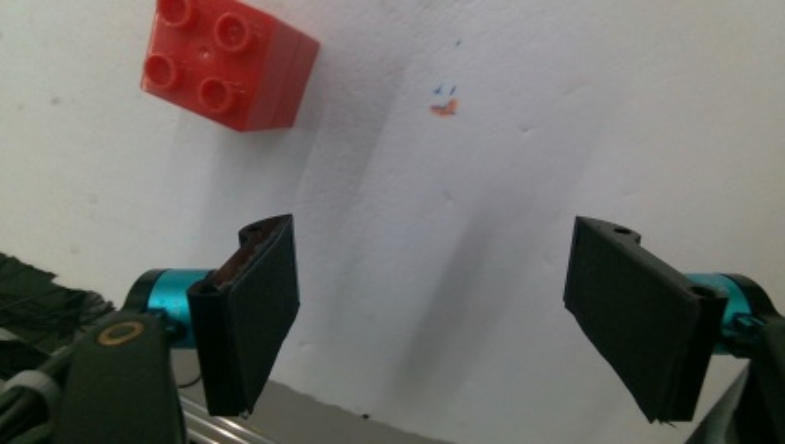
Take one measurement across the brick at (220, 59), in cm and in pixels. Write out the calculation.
Physical size: about 4.5 cm
Edges: (150, 35), (304, 88)
Apparent size = sqrt((304 - 150)^2 + (88 - 35)^2) = 163 px
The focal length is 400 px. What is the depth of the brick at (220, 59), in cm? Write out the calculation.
Distance from the camera = focal length * physical size / apparent size = 400 * 4.5 / 163 = 11.0 cm
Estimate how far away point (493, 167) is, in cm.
13.9
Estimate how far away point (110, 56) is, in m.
0.15
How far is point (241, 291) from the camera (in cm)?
7.1
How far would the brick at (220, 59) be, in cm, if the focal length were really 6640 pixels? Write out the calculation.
Distance from the camera = focal length * physical size / apparent size = 6640 * 4.5 / 163 = 183.3 cm
